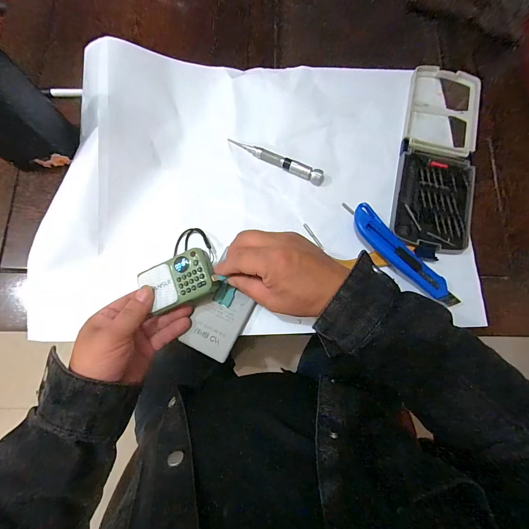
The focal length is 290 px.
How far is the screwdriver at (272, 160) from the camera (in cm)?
41.7
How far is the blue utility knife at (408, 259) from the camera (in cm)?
37.5
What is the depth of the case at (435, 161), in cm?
42.0
